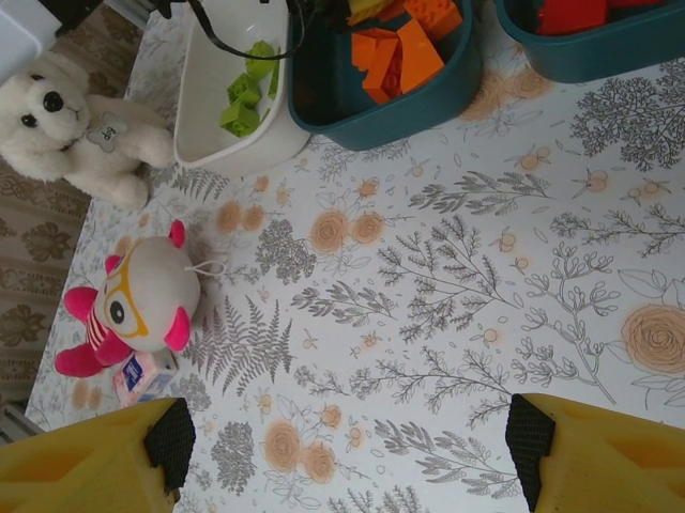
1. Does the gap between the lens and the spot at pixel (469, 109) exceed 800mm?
No.
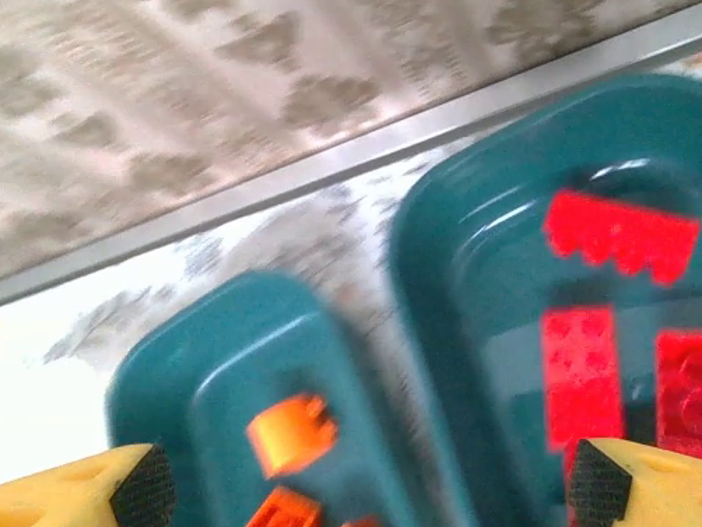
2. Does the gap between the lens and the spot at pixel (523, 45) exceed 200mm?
Yes.
